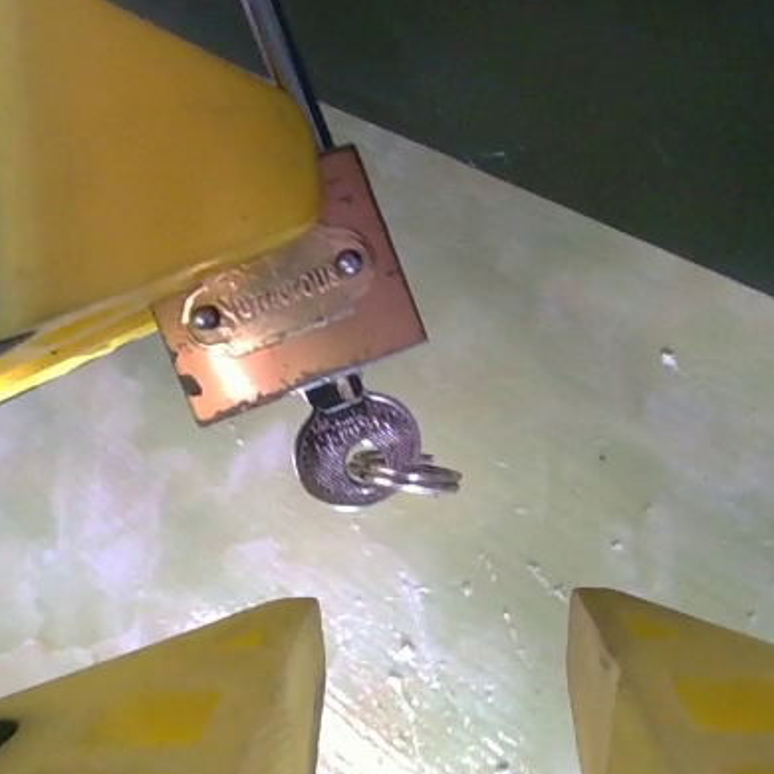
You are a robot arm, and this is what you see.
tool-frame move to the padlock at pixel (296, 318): left by 0.017 m; up by 0.036 m; forward by 0.013 m
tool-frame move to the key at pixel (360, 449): left by 0.011 m; up by 0.017 m; forward by 0.014 m
